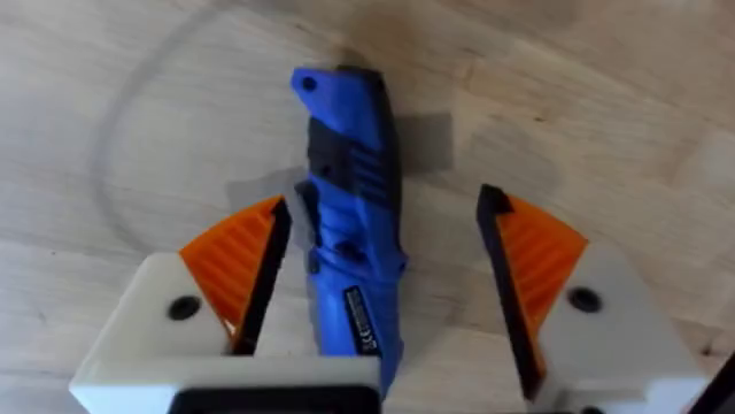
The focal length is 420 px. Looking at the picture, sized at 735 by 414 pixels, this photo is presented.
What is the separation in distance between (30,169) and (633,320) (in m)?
0.272

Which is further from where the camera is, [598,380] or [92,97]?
[92,97]

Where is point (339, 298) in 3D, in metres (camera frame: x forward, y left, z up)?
(0.231, 0.018, -0.053)

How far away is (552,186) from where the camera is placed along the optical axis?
0.285m

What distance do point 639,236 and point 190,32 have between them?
1.075ft

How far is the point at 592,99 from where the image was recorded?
0.270 m

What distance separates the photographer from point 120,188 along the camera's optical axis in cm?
23.0

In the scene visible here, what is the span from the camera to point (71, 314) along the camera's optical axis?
24.6 cm

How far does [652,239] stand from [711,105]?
10.2 centimetres

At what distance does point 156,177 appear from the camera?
232 mm

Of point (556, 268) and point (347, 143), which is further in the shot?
point (347, 143)

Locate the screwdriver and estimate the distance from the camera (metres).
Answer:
[349, 230], 0.221 metres

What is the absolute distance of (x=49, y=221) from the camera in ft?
0.747

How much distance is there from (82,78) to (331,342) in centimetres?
19.0

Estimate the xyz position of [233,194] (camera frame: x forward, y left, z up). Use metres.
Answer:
(0.243, 0.080, 0.004)

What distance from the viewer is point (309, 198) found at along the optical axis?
0.223 meters

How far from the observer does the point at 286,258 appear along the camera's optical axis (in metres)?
0.263

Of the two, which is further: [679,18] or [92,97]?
[679,18]
